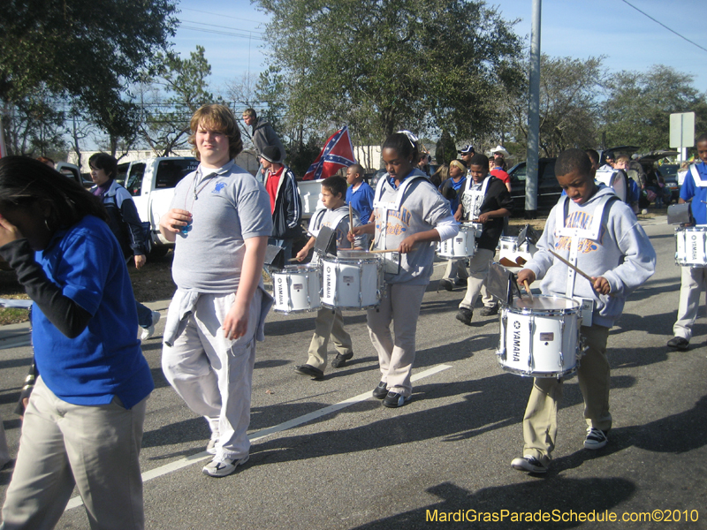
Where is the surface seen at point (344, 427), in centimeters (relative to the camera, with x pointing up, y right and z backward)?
(-120, -7, -448)

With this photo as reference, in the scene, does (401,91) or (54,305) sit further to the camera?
(401,91)

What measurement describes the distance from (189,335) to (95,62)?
13.0 meters

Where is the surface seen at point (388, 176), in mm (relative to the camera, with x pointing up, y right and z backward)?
(722, 284, -4949)

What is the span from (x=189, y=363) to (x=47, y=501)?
1302 millimetres

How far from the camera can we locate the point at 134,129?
1870cm

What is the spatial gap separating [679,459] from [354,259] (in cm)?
260

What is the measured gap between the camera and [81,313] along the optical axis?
7.04 ft

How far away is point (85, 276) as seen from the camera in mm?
2168

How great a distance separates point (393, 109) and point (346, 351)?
46.6 feet

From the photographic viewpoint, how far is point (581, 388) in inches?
160

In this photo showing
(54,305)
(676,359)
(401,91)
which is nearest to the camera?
(54,305)

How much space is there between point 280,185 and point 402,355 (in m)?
2.61

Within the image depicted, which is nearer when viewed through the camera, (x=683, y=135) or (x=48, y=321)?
(x=48, y=321)

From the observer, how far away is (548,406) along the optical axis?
374cm

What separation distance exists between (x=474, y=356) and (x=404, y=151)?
253 cm

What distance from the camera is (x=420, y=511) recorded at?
3350mm

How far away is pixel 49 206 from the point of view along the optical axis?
2.25 meters

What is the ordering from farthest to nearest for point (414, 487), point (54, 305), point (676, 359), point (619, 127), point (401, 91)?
point (619, 127) > point (401, 91) > point (676, 359) > point (414, 487) > point (54, 305)

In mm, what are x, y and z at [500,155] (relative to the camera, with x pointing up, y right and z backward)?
(2123, 2862, -11844)

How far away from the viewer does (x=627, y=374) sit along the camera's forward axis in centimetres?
559

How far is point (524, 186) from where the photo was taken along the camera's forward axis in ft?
69.6
